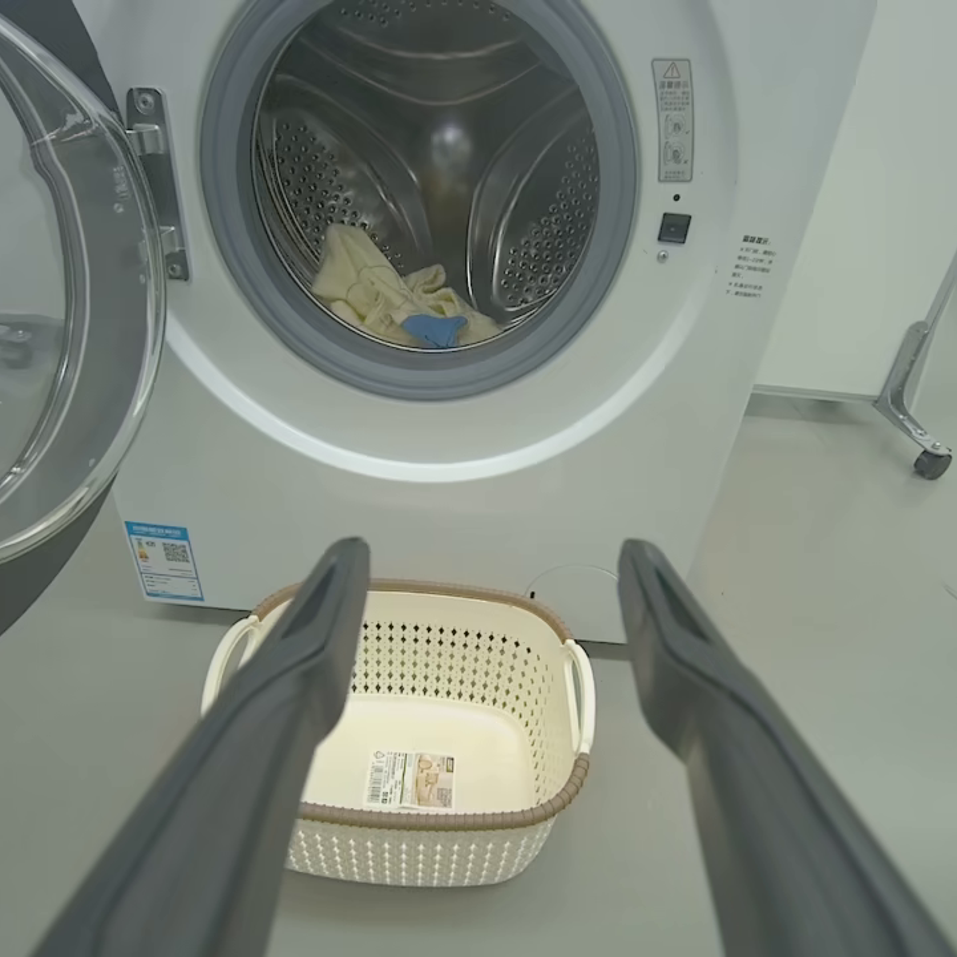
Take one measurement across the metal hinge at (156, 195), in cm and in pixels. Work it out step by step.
True size ≈ 13.8 cm
Opposite edges: (141, 88), (169, 278)
Size in the image = √((169 − 141)² + (278 − 88)²) = 192 px
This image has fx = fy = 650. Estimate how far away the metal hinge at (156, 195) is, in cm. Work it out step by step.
Distance = focal length × true size / size in the image = 650 × 13.8 / 192 = 46.7 cm
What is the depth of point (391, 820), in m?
0.427
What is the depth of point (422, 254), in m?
0.807
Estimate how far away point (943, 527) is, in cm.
105.7
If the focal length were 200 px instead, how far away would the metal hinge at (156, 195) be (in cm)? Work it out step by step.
Distance = focal length × true size / size in the image = 200 × 13.8 / 192 = 14.4 cm
